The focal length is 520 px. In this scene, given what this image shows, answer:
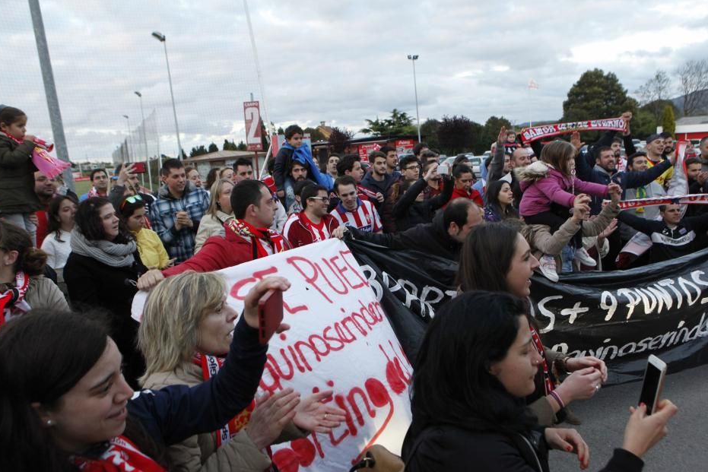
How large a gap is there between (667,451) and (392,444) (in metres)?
1.94

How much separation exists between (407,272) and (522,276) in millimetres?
1462

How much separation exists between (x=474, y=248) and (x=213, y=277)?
3.97 ft

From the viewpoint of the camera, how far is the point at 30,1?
647 centimetres

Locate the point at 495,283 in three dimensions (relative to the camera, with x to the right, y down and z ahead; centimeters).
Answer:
(66, 22, 242)

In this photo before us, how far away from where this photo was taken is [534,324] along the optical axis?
2.39 meters

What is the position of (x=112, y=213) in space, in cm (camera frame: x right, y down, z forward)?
(-175, -16, 379)

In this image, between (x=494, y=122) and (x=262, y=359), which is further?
(x=494, y=122)

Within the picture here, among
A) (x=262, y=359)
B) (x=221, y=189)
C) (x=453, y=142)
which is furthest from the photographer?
(x=453, y=142)

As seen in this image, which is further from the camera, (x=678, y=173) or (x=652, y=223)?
(x=678, y=173)

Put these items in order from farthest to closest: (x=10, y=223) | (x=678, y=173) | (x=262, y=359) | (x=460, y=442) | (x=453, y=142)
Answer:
(x=453, y=142) > (x=678, y=173) > (x=10, y=223) > (x=262, y=359) > (x=460, y=442)

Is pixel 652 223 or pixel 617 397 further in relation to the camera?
pixel 652 223

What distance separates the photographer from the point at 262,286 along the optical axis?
64.6 inches

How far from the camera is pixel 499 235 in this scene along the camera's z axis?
245 centimetres

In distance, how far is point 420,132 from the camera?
4840cm

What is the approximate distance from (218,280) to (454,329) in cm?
108

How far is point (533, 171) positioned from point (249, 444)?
3875 mm

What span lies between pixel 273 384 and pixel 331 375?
30 centimetres

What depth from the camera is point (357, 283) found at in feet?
10.7

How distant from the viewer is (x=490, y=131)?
45.0m

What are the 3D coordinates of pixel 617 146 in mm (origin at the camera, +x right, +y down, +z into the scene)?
(5142, -1752, 10112)

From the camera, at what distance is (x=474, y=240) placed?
250cm

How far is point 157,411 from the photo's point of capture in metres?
1.66
